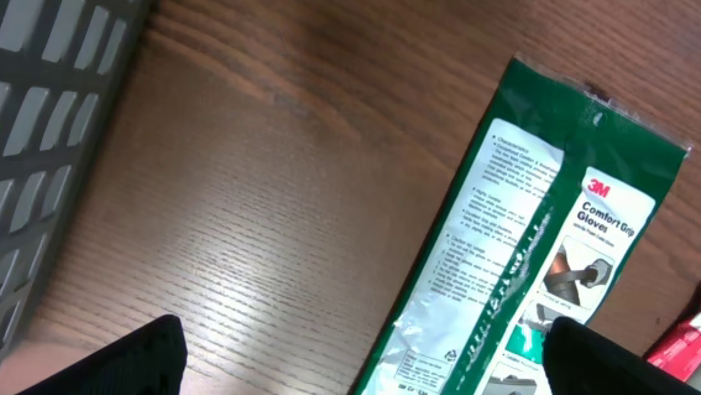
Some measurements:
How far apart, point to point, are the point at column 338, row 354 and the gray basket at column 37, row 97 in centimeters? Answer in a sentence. The gray basket at column 37, row 97 lies at a distance from the point at column 338, row 354 of about 21.3 centimetres.
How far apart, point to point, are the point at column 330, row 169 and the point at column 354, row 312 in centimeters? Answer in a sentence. The point at column 354, row 312 lies at a distance from the point at column 330, row 169 of about 9.5 centimetres.
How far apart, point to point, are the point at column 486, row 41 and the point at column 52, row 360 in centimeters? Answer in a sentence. The point at column 52, row 360 lies at a distance from the point at column 486, row 41 of about 33.5 centimetres.
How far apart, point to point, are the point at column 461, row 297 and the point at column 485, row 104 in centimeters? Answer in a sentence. The point at column 485, row 104 lies at a distance from the point at column 461, row 297 of about 12.4 centimetres.
